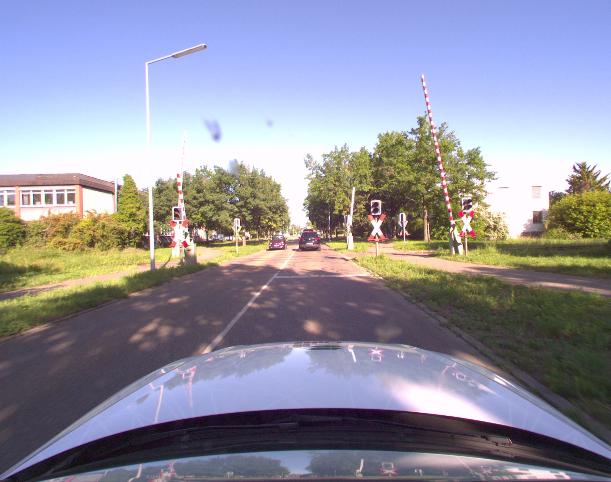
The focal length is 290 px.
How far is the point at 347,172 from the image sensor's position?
31.5 m

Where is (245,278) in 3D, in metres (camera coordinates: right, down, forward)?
(-2.05, 1.26, 10.19)

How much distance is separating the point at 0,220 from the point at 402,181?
31.9 metres

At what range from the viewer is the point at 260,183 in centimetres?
3469

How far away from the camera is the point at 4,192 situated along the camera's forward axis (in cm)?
3190

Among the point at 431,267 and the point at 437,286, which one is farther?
the point at 431,267

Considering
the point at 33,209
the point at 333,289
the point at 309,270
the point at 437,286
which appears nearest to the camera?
the point at 437,286

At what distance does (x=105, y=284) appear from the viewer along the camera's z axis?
9.34m

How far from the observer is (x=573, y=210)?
1321 inches

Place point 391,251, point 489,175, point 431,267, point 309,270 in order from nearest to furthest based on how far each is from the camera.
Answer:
point 431,267
point 309,270
point 391,251
point 489,175

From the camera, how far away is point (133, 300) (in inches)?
295

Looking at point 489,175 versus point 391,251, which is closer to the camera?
point 391,251

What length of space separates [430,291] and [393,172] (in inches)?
1004

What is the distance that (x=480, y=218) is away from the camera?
108ft

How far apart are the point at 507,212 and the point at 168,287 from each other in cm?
3714

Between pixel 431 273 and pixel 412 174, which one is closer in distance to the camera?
pixel 431 273

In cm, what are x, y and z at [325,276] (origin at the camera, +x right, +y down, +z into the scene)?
(70, 118, 1007)

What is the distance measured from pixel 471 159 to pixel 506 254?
16713 mm

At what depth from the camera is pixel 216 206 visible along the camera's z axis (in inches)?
1368

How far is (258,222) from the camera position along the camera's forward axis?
4829cm

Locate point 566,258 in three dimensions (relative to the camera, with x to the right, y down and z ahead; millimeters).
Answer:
(9824, 655, 10806)

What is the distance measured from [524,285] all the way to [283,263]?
1039cm

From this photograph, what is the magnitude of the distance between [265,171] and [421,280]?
3154cm
